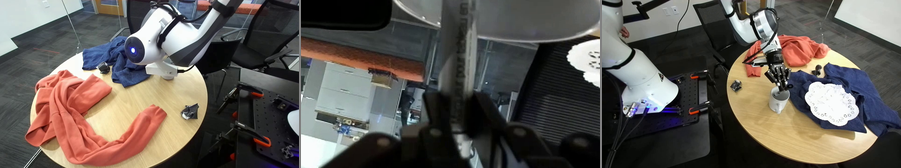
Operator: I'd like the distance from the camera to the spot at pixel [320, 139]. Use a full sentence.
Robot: From the viewpoint of this photo, the spot at pixel [320, 139] is 500 centimeters away.
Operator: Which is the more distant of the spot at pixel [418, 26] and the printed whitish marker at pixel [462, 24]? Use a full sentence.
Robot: Given the spot at pixel [418, 26] and the printed whitish marker at pixel [462, 24], the farther one from the lens is the spot at pixel [418, 26].
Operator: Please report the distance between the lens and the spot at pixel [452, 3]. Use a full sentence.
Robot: The distance from the camera to the spot at pixel [452, 3] is 15 centimeters.
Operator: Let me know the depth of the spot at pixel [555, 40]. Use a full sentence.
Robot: The spot at pixel [555, 40] is at a depth of 19 centimeters.
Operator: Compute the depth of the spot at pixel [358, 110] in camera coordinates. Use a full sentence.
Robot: The spot at pixel [358, 110] has a depth from the camera of 500 centimeters.
